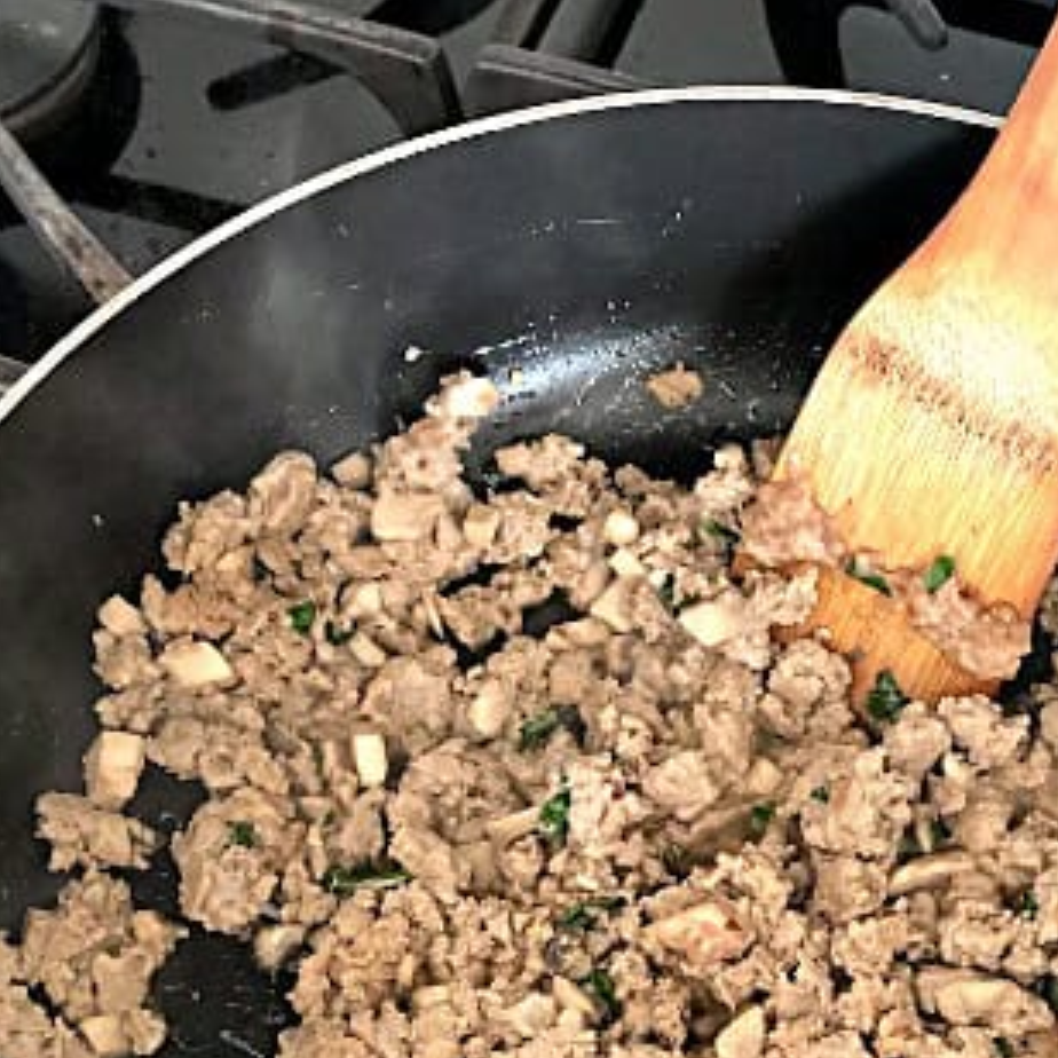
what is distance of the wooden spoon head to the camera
Somewhere near 0.619 m.
